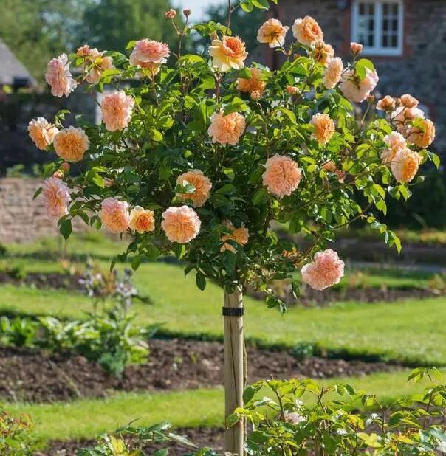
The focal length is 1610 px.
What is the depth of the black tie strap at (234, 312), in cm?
670.5
